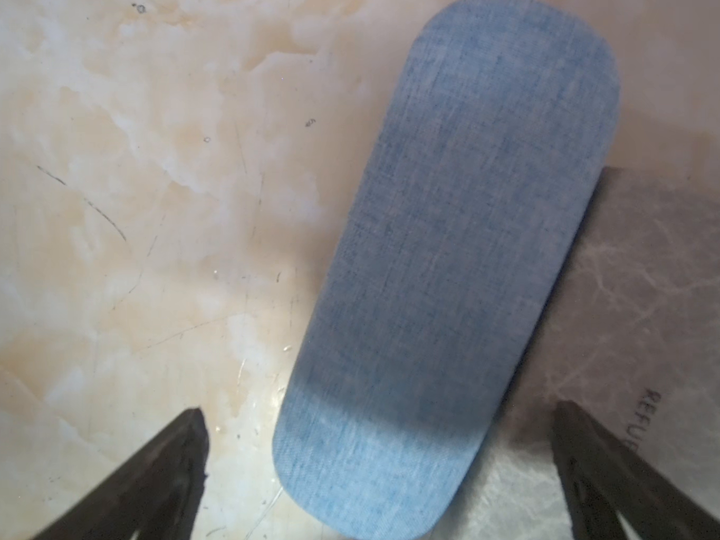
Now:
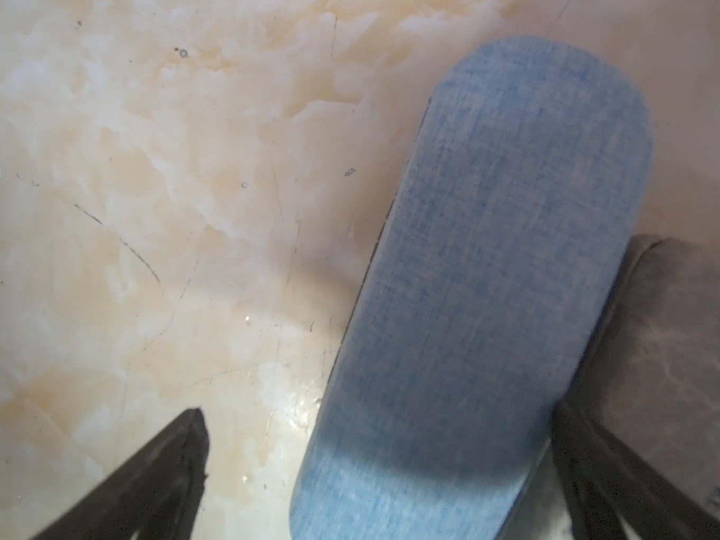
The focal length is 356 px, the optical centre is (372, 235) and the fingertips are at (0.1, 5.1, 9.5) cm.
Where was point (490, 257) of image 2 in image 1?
[448, 195]
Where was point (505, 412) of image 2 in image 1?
[463, 347]
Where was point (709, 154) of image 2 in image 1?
[648, 92]
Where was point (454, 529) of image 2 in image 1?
[417, 462]
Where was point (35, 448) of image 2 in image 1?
[7, 414]
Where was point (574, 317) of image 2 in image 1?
[532, 258]
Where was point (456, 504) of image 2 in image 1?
[418, 439]
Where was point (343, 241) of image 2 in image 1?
[306, 191]
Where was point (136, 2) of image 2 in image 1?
out of view
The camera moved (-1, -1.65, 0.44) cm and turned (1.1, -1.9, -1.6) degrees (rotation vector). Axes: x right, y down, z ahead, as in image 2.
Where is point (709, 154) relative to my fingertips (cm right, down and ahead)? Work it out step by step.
In image 1: (648, 92)
Lens distortion: small, but non-square pixels can throw off triangulation
Estimated depth ≈ 11.5 cm
Right of the camera = (x - centre x) × depth / focal length = (709 - 372) × 11.5 / 356 = 10.9 cm
Down from the camera = (y - centre y) × depth / focal length = (154 - 235) × 11.5 / 356 = -2.6 cm
Offset = (right, down, depth) - fingertips = (10.9, -2.6, 11.5) - (0.1, 5.1, 9.5) = (10.8, -7.7, 2.0) cm
Between the fingers? no
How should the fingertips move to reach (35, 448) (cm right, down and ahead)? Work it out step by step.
In image 1: (7, 414)
Lens distortion: small
Without the rotation = (7, 414) rotated by (-1.1, 1.9, 1.6) degrees = (22, 407)
Shift in y = 407 - 448 = -41 px
Pixels from centre = 407 - 235 = 172 px
Depth = (focal length × move down - pixels from centre × move ahead) / shift = (356 × (-1.65) - 172 × 0.44) / (-41) = (-587.4 - 75.68) / (-41) = -663.08 / (-41) = 16.2 cm
Right of the camera ≈ -15.5 cm
Down from the camera ≈ 9.1 cm
Offset = (right, down, depth) - fingertips = (-15.5, 9.1, 16.2) - (0.1, 5.1, 9.5) = (-15.6, 4.0, 6.7) cm
Between the fingers? no
